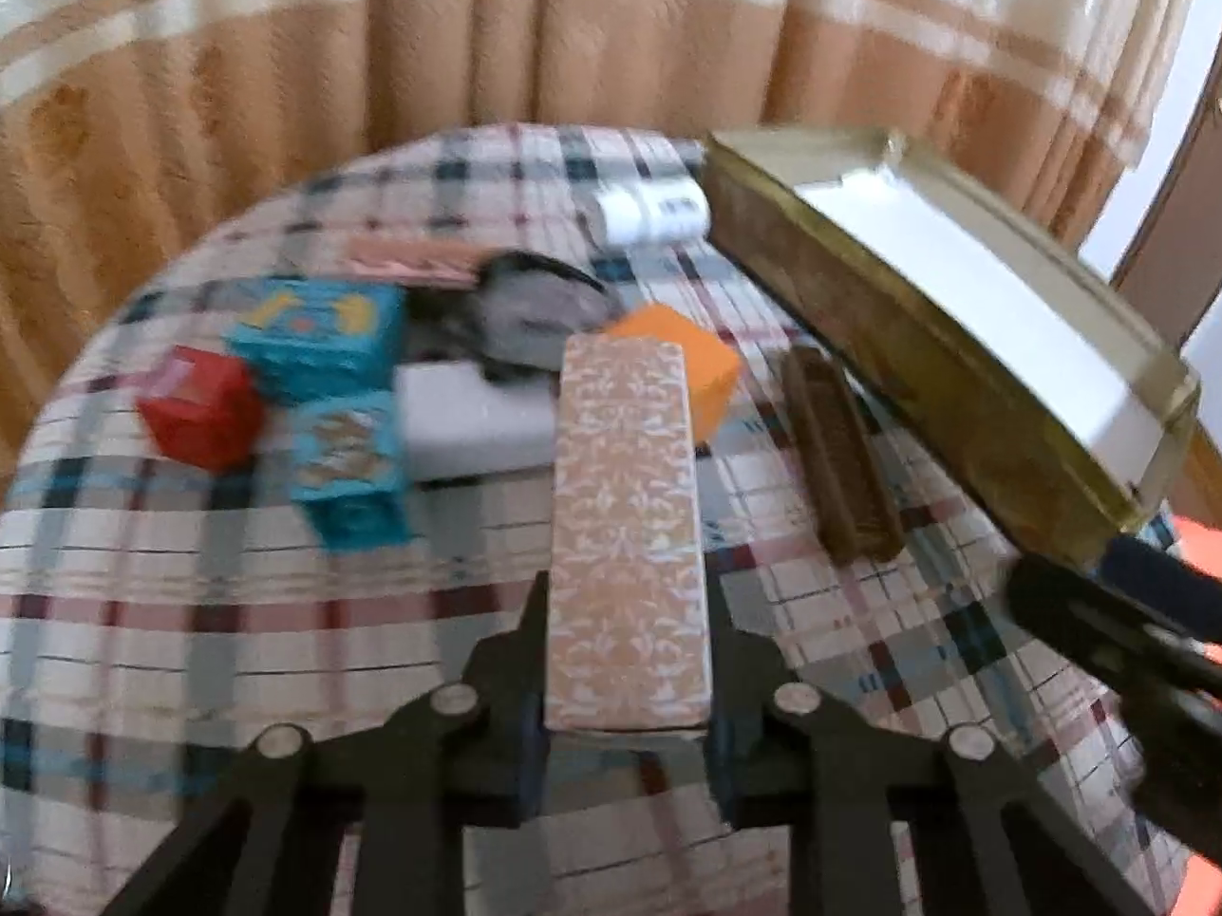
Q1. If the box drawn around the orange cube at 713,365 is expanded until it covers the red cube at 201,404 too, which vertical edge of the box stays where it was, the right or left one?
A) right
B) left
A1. A

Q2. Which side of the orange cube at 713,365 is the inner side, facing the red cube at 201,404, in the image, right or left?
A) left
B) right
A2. A

